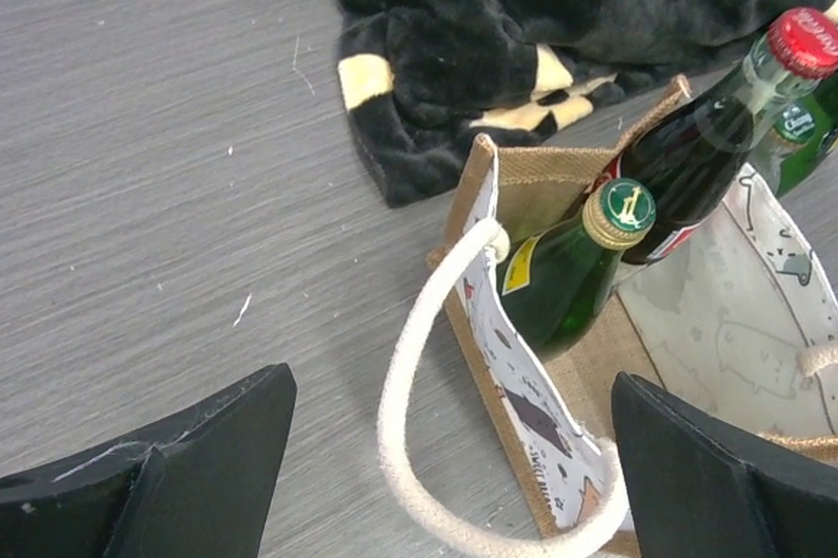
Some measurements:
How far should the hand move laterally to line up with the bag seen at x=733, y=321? Right 167mm
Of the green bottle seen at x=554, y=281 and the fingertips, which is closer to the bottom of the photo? The fingertips
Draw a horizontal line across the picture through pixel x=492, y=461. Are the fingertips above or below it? Above
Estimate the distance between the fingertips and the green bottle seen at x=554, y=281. 143mm
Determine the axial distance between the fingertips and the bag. 131mm
